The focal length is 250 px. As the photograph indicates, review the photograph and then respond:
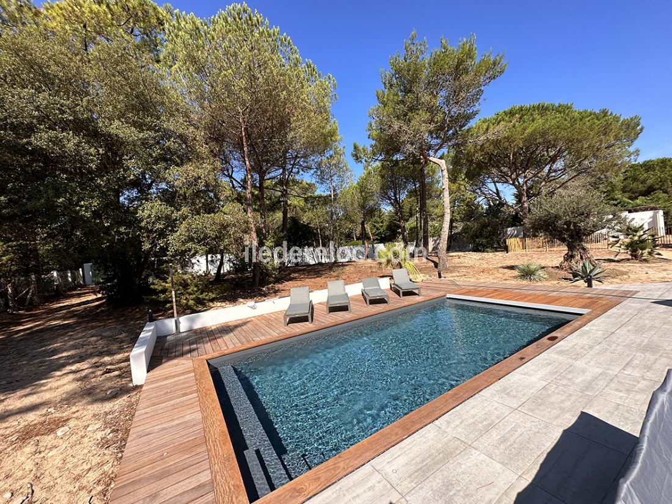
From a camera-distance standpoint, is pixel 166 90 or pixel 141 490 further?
pixel 166 90

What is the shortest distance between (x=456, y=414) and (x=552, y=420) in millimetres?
894

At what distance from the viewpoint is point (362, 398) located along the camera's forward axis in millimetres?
3895

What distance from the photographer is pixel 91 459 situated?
2.67m

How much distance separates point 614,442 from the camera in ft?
7.23

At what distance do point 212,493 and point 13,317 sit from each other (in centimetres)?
1380

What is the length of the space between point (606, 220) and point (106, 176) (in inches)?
623

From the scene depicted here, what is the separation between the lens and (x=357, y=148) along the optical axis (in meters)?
17.4

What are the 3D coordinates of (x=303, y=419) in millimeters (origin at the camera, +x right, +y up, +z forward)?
(-462, -2364, 3555)

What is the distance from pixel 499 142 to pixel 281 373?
20377 millimetres

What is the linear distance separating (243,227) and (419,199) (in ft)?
53.9

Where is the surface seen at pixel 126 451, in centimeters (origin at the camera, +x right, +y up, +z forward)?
(-217, -207, 261)

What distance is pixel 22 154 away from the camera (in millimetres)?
6410

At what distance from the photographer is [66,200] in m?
6.35

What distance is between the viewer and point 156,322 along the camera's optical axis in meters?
6.02

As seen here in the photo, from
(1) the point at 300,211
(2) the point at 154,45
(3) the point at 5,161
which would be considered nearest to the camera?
(3) the point at 5,161

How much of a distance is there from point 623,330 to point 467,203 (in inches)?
917

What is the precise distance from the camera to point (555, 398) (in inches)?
112

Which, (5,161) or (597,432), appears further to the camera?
(5,161)

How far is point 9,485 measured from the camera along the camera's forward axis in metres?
2.42

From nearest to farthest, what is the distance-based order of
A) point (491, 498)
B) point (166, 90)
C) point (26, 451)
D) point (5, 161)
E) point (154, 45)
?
point (491, 498), point (26, 451), point (5, 161), point (166, 90), point (154, 45)

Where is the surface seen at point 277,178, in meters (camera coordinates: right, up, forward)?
(-3.22, 4.08, 13.88)

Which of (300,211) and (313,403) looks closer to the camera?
(313,403)
